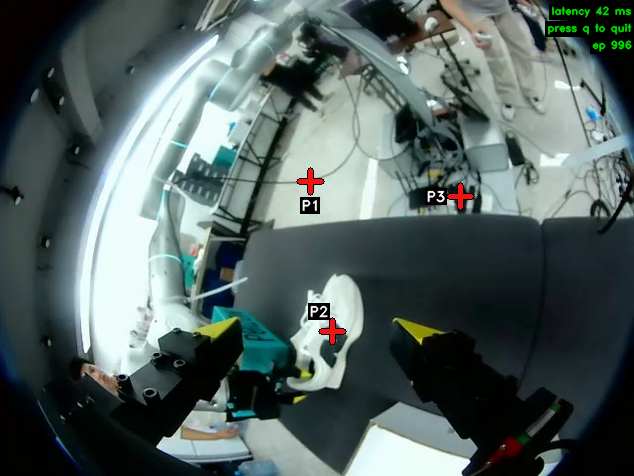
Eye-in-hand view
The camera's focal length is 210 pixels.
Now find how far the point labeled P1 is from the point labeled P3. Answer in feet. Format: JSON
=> {"value_ft": 5.7}
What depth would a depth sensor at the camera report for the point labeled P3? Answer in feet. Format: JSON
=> {"value_ft": 2.9}
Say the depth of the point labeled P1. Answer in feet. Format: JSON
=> {"value_ft": 7.6}
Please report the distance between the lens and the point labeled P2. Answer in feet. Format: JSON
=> {"value_ft": 1.4}
